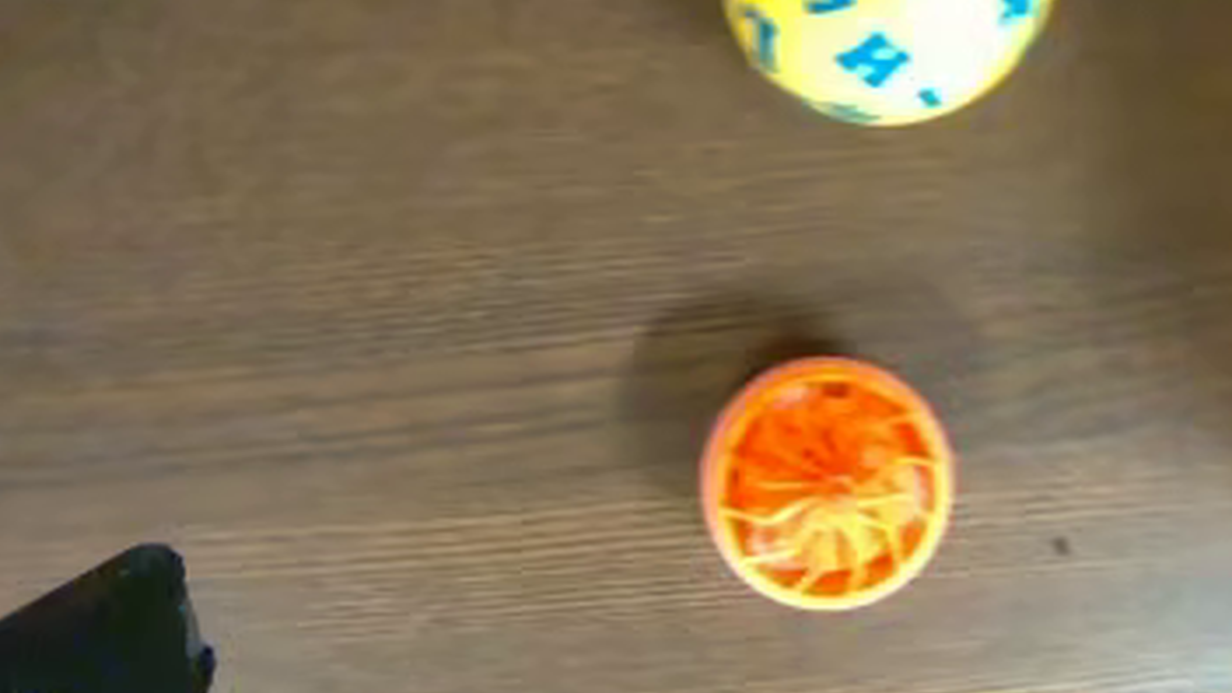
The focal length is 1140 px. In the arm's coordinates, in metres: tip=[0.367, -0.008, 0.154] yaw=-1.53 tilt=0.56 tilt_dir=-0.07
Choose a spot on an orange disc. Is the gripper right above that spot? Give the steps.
Orange disc: at (827, 474)
Where the gripper would land: (693, 424)
Offset right in the image: about 0.027 m
Offset up in the image: about -0.008 m
Image right, in the arm's axes = (cos(yaw), sin(yaw)) = (cos(-1.53), sin(-1.53)) = (0.041, -0.999)
Image up, in the arm's axes = (-sin(yaw), cos(yaw)) = (0.999, 0.041)
Move = offset right * image right + offset up * image up = 0.027 * (0.041, -0.999) + (-0.008) * (0.999, 0.041) = (-0.007, -0.027) m
Goal = tip + move = (0.367, -0.008) + (-0.007, -0.027) = (0.360, -0.035) m
Distance to move = sqrt((-0.007)^2 + (-0.027)^2) = 0.028 m
Lined up (within 0.02 m)? 0.028 >= 0.02, so no
